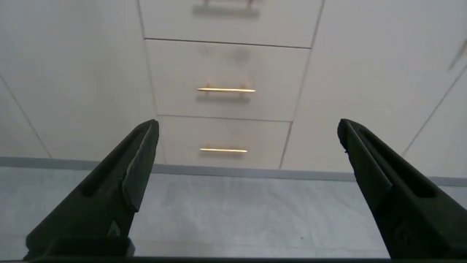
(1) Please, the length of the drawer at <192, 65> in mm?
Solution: About 379 millimeters.
